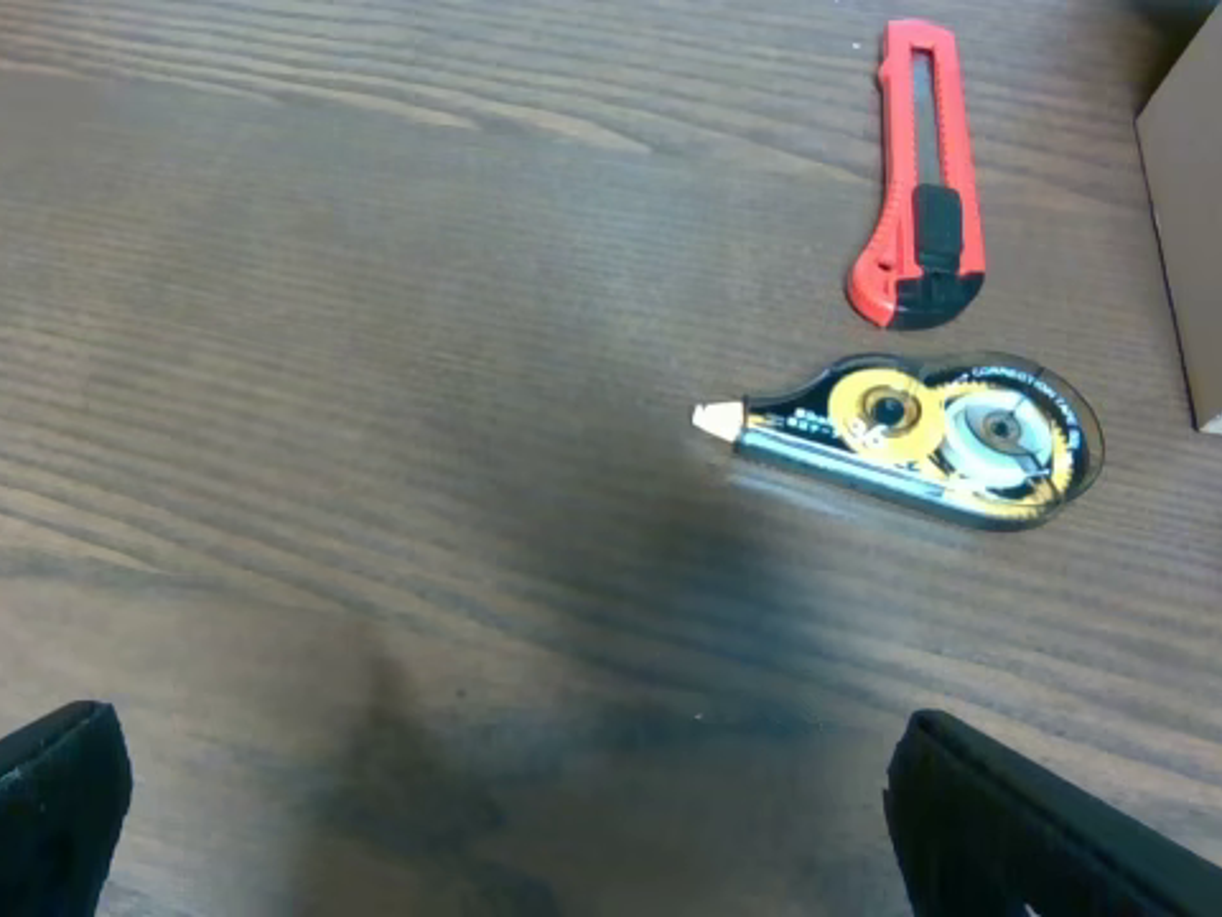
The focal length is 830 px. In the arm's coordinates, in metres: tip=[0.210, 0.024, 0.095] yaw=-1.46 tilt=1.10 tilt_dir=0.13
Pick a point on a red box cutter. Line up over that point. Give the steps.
Red box cutter: pixel (917, 271)
Where the gripper would land: (519, 902)
Offset right in the picture: about 0.121 m
Offset up in the picture: about 0.165 m
Picture right, in the arm's axes = (cos(yaw), sin(yaw)) = (cos(-1.46), sin(-1.46)) = (0.111, -0.994)
Picture up, in the arm's axes = (-sin(yaw), cos(yaw)) = (0.994, 0.111)
Move = offset right * picture right + offset up * picture up = 0.121 * (0.111, -0.994) + 0.165 * (0.994, 0.111) = (0.177, -0.102) m
Goal = tip + move = (0.210, 0.024) + (0.177, -0.102) = (0.387, -0.078) m
Length of the move = sqrt(0.177^2 + (-0.102)^2) = 0.204 m
Lined up before moving (within 0.02 m)? 0.204 >= 0.02, so no
